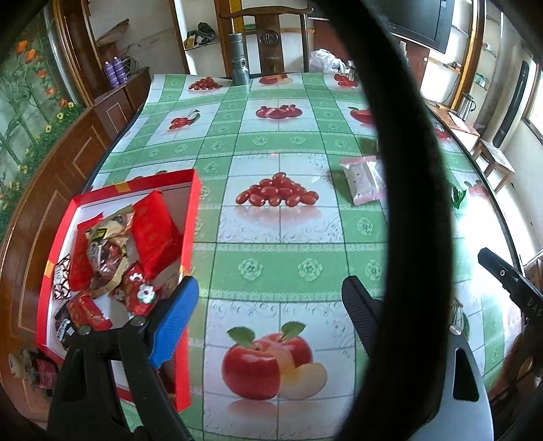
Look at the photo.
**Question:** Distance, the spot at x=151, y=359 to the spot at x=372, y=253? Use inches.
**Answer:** 8 inches.

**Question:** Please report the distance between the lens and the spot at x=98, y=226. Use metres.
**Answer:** 0.17 metres.

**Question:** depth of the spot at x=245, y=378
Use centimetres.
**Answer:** 15 centimetres.

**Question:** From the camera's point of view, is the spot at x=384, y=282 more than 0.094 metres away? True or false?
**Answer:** True.

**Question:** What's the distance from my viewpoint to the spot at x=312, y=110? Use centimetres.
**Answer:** 36 centimetres.

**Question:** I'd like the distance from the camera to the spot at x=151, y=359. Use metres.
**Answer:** 0.05 metres.

